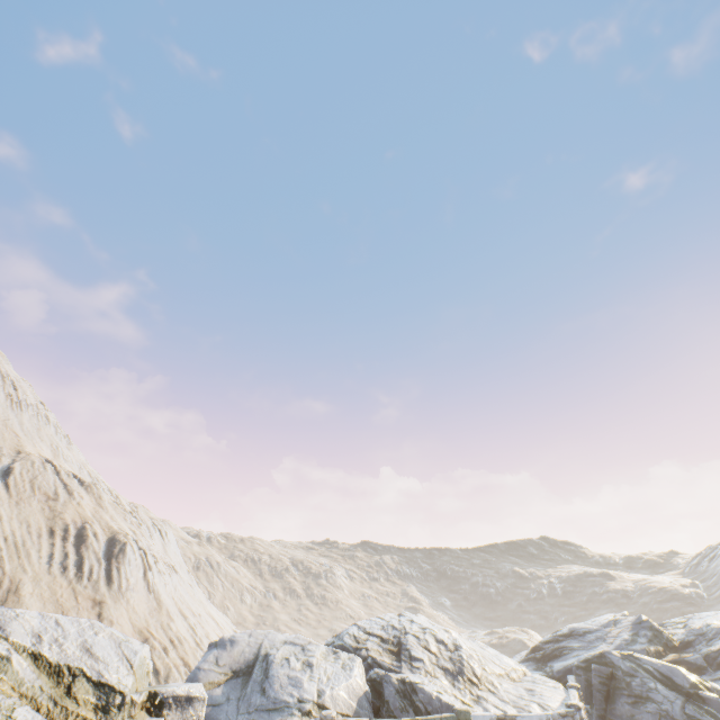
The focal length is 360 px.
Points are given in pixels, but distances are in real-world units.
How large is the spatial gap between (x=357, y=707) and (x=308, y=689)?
9.61 feet

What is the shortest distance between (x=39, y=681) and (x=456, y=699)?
1942 centimetres

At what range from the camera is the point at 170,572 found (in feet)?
149

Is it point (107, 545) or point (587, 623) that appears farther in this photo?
point (107, 545)

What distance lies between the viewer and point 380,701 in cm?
1927

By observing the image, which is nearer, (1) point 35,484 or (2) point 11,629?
(2) point 11,629

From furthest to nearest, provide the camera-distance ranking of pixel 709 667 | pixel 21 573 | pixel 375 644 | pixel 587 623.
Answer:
pixel 587 623, pixel 21 573, pixel 709 667, pixel 375 644

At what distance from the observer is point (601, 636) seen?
100 feet

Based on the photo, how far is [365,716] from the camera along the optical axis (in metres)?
18.5

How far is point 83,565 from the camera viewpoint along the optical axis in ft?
113

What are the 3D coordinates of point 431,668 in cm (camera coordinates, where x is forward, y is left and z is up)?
(2344, -465, -2010)

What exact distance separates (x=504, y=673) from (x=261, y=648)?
19.3 meters

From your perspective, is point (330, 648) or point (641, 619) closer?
point (330, 648)

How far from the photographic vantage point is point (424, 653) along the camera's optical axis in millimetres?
24828

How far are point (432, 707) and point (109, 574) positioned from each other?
3330 centimetres

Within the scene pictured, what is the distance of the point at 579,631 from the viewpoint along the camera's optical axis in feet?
106

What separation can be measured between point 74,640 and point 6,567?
23.3 meters

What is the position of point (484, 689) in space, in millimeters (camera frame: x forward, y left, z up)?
(23031, -7953, -21052)

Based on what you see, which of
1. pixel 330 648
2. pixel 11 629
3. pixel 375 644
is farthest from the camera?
pixel 375 644

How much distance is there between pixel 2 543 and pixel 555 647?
164 feet

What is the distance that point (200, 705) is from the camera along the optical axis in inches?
620

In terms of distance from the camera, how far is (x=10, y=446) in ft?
151

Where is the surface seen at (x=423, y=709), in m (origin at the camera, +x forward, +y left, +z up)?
(18.38, -3.24, -17.83)
